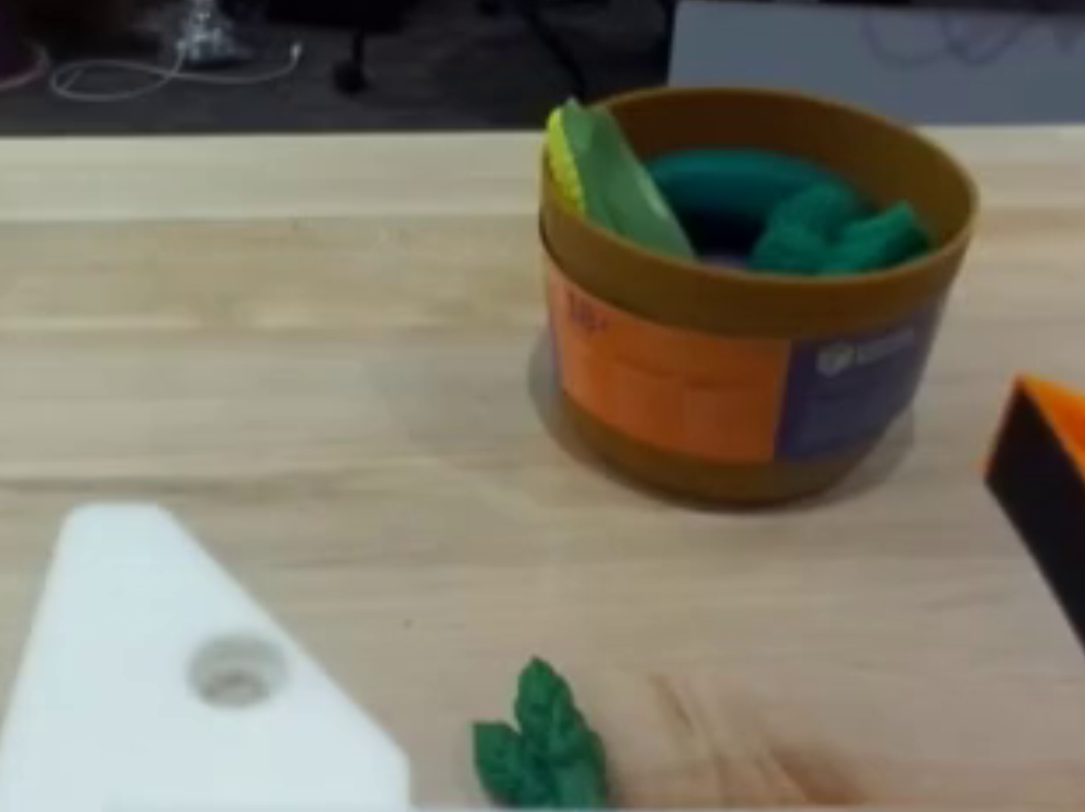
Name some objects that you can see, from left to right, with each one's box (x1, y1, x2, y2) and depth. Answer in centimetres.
- green toy vegetable: [472, 658, 609, 812], 33.3 cm
- green plastic leaf: [472, 721, 553, 808], 33.2 cm
- brown round container: [539, 88, 976, 504], 39.6 cm
- light green object: [560, 102, 696, 259], 40.0 cm

